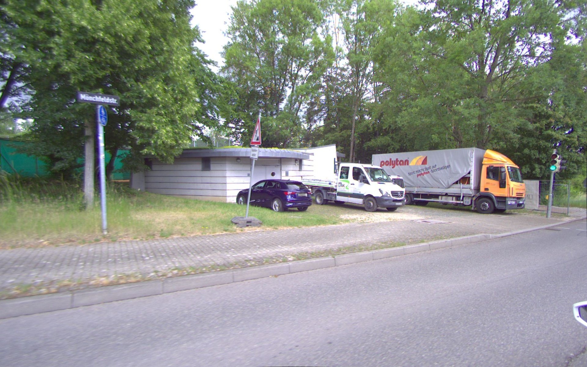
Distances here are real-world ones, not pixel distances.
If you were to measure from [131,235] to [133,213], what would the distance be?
202 centimetres

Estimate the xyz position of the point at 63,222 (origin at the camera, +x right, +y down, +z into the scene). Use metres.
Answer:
(-5.03, 0.77, 6.50)

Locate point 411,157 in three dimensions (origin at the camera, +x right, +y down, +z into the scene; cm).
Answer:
(766, -179, 1983)

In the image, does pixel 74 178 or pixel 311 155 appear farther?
pixel 311 155

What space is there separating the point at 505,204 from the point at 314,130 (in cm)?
2792

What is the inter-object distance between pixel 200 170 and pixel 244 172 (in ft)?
8.73

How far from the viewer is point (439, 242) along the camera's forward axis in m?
7.61

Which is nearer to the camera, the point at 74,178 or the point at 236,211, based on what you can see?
the point at 236,211

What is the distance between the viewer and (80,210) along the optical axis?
7.91 m

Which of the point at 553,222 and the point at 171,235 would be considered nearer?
the point at 171,235

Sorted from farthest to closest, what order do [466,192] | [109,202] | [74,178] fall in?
[466,192], [74,178], [109,202]

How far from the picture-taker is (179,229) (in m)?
7.10

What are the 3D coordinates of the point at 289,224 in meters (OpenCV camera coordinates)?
(-0.18, 1.07, 8.76)

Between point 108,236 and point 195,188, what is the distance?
12308 millimetres

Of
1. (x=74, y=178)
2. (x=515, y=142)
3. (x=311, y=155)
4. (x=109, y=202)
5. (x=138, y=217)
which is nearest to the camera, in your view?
(x=138, y=217)

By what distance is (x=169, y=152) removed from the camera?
10.3 metres

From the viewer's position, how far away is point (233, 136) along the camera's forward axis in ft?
126

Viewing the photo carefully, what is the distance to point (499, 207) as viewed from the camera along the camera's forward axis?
17.7 metres

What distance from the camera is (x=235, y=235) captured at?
696cm

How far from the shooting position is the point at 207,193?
18.1m

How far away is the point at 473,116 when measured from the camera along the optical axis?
56.2 ft

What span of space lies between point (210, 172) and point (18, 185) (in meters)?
8.63

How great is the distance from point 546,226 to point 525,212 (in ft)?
17.3
